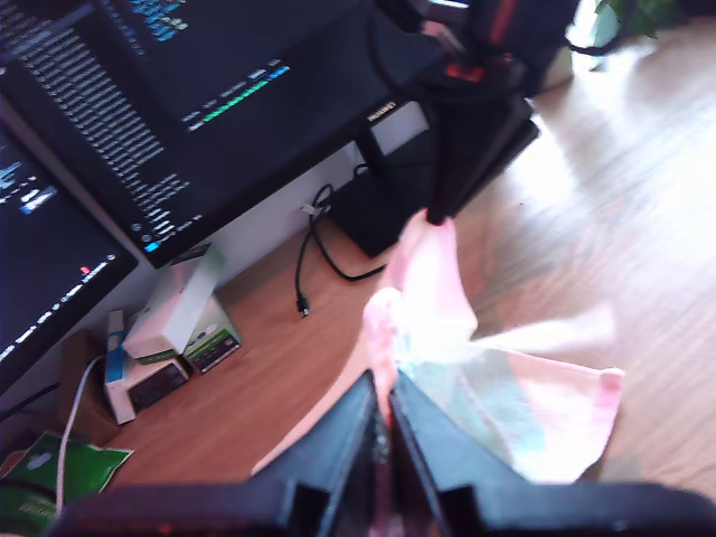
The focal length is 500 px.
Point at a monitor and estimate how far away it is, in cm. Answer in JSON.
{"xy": [185, 109], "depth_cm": 45.1}
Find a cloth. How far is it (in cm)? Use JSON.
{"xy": [543, 413], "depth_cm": 31.9}
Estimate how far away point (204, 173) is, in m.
0.48
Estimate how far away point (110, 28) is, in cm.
40.8
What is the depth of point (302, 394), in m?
0.43
